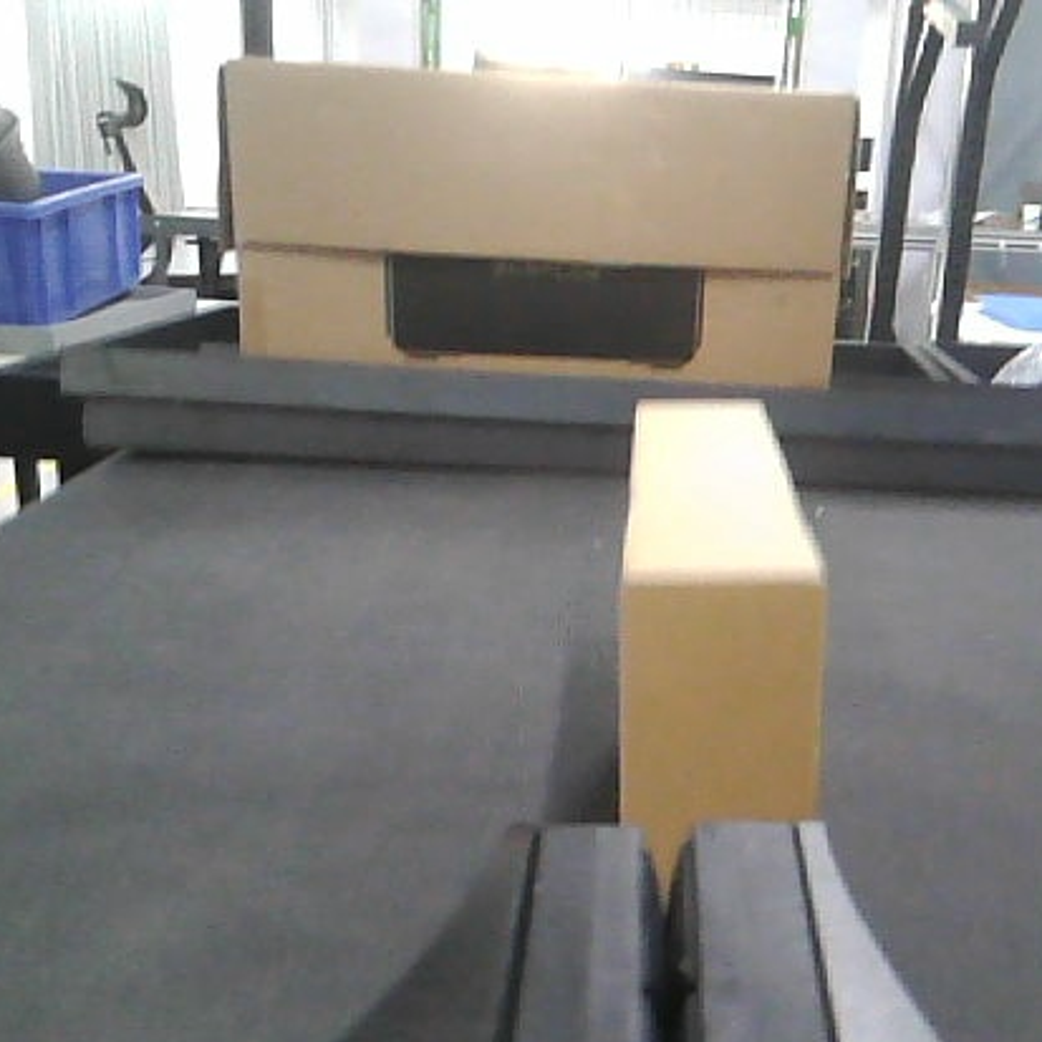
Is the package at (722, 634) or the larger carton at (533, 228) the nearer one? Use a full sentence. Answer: In this photo, of the package at (722, 634) and the larger carton at (533, 228), the one closer to the camera is the package.
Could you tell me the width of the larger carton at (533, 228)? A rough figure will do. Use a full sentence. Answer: The larger carton at (533, 228) is approximately 9 in in width.
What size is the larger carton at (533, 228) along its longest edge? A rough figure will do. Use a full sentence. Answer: The longest measurement of the larger carton at (533, 228) is around 19 in.
